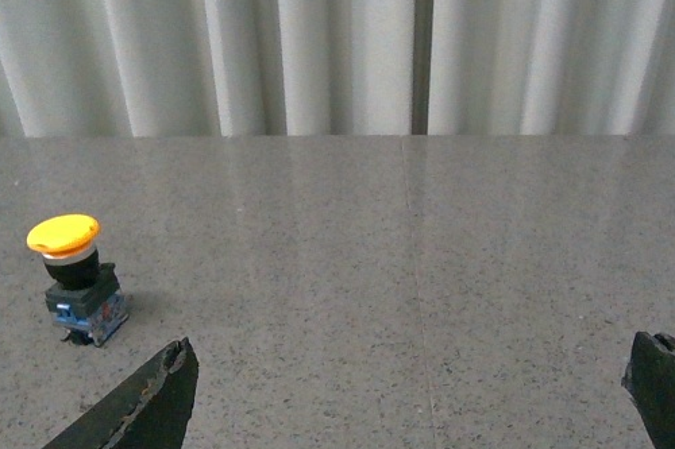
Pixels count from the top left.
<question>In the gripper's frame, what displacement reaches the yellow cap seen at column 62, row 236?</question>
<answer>17.5 cm left, then 8.6 cm down, then 18.9 cm forward.</answer>
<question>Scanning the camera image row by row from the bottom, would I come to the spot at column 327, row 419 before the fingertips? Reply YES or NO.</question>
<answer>YES.</answer>
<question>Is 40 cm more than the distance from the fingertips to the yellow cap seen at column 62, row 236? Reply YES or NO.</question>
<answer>YES.</answer>
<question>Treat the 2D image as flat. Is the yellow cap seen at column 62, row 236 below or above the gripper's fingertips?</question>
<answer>Above.</answer>
